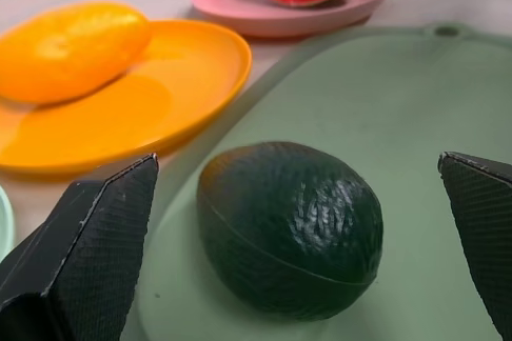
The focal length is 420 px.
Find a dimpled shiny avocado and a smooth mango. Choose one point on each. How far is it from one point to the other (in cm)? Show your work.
Dimpled shiny avocado: pixel (290, 221), depth ≈ 12.6 cm
Smooth mango: pixel (70, 49), depth ≈ 26.9 cm
Gap across the image ≈ 15.7 cm
Depth gap = 26.9 - 12.6 = 14.3 cm
Total distance = √(gap across the image² + depth gap²) = √(15.7² + 14.3²) = 21.2 cm
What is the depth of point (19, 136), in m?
0.255
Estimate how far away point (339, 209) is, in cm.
12.9
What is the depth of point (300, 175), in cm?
13.8
